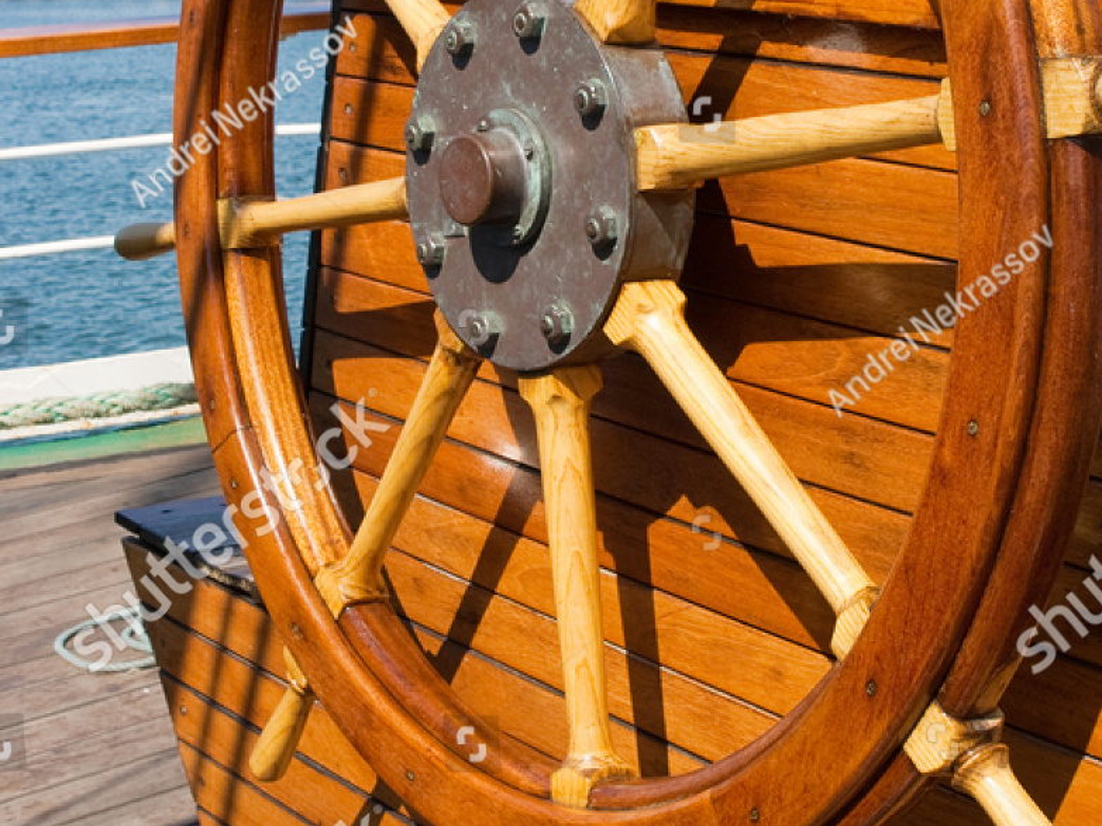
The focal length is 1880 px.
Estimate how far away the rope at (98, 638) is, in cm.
326.2
